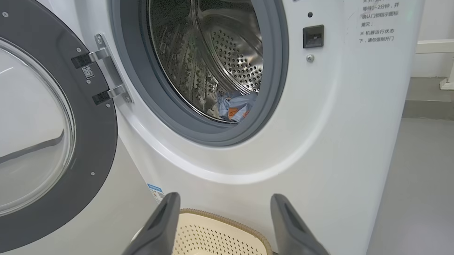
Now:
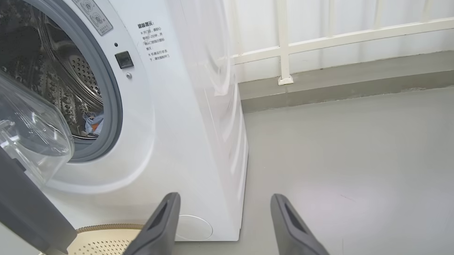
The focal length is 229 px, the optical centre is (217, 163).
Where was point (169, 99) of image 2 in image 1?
[360, 98]
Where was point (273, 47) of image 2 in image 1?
[447, 39]
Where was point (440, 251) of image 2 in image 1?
out of view
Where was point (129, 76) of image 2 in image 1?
[310, 58]
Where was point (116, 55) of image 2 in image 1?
[305, 29]
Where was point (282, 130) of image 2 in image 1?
[436, 151]
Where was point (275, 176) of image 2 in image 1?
[421, 212]
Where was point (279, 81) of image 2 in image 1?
[442, 85]
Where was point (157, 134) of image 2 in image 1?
[318, 139]
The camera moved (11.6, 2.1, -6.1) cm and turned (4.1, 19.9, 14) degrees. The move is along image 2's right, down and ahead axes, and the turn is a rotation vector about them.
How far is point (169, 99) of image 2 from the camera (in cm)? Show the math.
Match in image 1: (360, 98)
Lens distortion: small
Corrected for the turn = (360, 98) rotated by (-4.1, -19.9, -14) degrees = (251, 103)
Shift in x = 251 - 169 = 82 px
Pixels from centre = 251 - 217 = 34 px
Depth = (focal length × move right - pixels from centre × move ahead) / shift = (229 × 11.6 - 34 × (-6.1)) / 82 = (2656.4 - (-207.4)) / 82 = 2863.8 / 82 = 34.9 cm
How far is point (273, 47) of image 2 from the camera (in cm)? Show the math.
Match in image 1: (447, 39)
Lens distortion: too large to triangulate
Depth ≈ 106.4 cm
